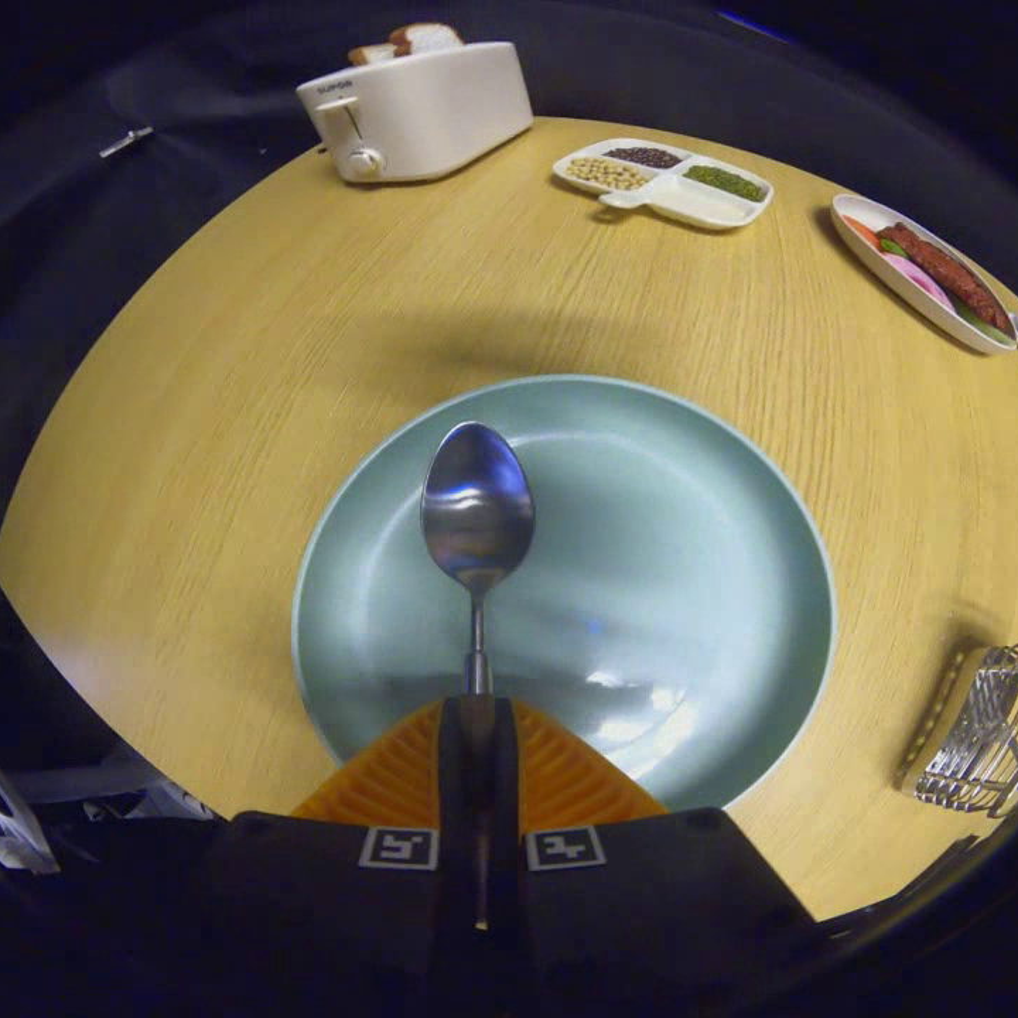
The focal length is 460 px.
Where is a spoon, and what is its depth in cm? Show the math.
Position in the image: (475, 489)
Edge pixels: (431, 558), (523, 558)
Apparent span = 523 − 431 = 92 px
True span ≈ 3.4 cm
Distance from the camera = focal length × true span / apparent span = 460 × 3.4 / 92 = 17.0 cm
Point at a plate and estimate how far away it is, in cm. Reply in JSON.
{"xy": [663, 610], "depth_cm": 16.8}
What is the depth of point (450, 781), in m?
0.094
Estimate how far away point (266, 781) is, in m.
0.180
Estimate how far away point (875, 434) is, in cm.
17.5
